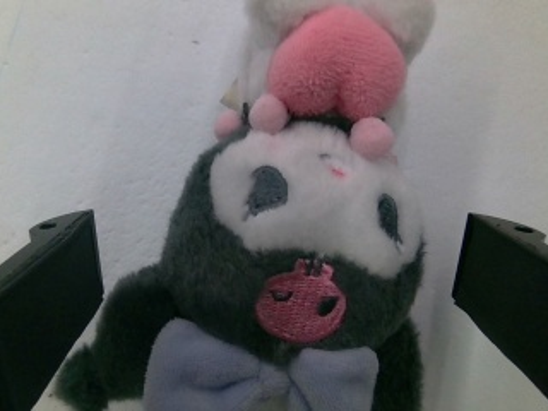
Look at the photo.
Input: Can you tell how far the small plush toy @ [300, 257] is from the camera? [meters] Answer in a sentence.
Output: Relative to the camera, the small plush toy @ [300, 257] sits at a depth of 0.076 m.
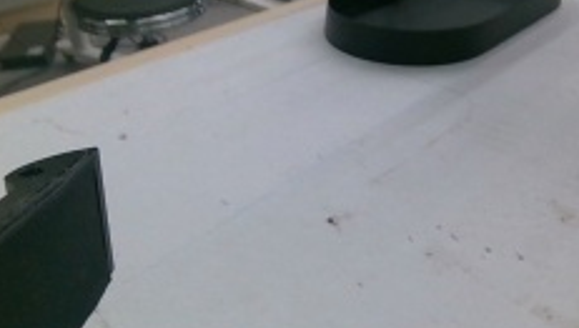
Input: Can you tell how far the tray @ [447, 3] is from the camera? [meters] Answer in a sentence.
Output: Relative to the camera, the tray @ [447, 3] sits at a depth of 0.546 m.
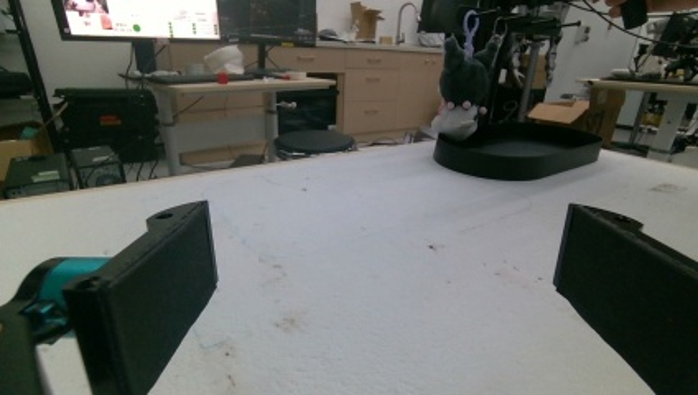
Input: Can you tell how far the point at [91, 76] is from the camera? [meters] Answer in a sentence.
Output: Relative to the camera, the point at [91, 76] sits at a depth of 2.470 m.
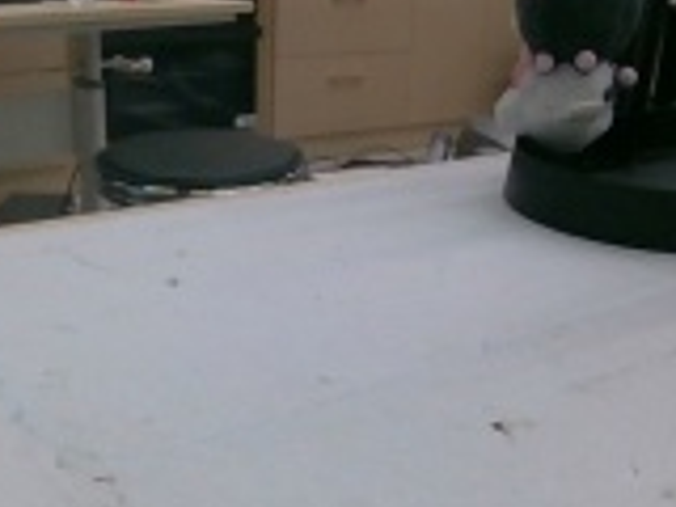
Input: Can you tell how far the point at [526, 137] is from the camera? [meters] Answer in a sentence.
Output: Relative to the camera, the point at [526, 137] sits at a depth of 0.511 m.
